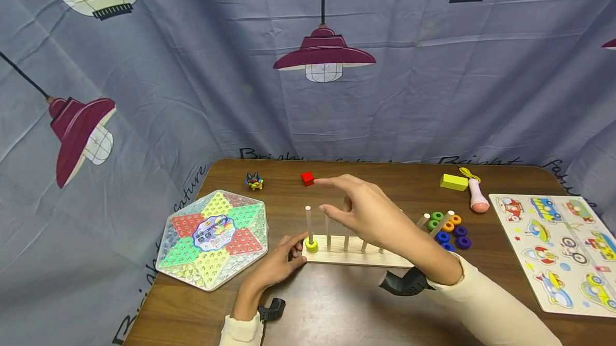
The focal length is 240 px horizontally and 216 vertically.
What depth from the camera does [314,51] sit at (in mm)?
479

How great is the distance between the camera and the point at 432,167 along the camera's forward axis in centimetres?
72.6

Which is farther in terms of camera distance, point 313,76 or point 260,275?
point 313,76

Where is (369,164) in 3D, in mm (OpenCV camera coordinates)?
(194, -29, 765)

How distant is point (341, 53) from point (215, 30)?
245 millimetres

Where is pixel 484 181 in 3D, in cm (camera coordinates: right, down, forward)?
(48.9, 2.7, 67.1)

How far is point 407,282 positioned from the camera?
32.1 cm

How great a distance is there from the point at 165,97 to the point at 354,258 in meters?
0.603

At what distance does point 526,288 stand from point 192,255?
0.723m

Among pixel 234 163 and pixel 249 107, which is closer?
pixel 249 107

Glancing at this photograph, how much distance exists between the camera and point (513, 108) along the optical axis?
0.574 meters

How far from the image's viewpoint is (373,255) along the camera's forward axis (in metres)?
0.547

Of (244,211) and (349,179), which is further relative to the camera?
(244,211)

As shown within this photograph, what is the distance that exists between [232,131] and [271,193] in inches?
9.10

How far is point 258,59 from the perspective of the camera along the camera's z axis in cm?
49.7

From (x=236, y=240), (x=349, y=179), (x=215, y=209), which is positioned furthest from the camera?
(x=215, y=209)

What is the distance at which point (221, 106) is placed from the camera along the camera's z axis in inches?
24.73

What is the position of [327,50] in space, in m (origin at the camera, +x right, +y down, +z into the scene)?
(0.037, -0.265, 0.478)

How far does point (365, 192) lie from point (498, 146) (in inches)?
23.70

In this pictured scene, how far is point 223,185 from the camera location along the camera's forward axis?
733mm

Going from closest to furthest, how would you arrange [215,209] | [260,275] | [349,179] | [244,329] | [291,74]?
[349,179] → [244,329] → [260,275] → [291,74] → [215,209]

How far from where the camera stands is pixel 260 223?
62.5cm

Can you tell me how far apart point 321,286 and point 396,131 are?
0.460 meters
